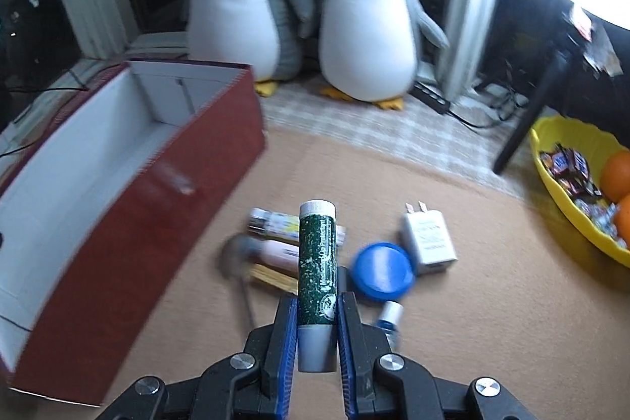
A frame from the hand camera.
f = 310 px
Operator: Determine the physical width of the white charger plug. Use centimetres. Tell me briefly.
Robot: It's about 4.1 centimeters across.
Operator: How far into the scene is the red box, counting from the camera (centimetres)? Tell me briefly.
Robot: Roughly 19.4 centimeters from the viewpoint.
